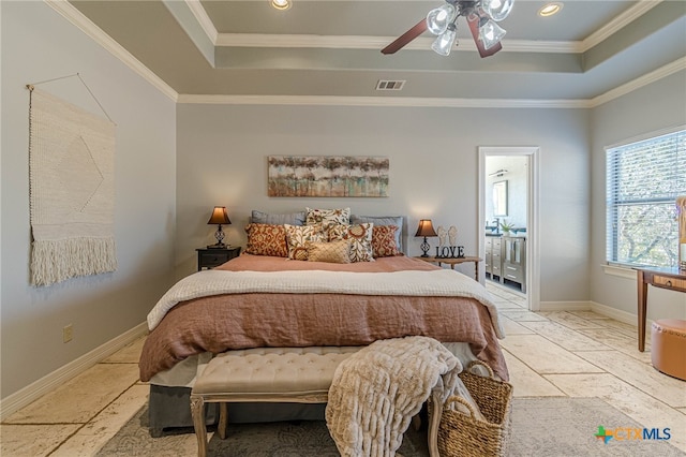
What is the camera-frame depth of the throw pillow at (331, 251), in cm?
289.1
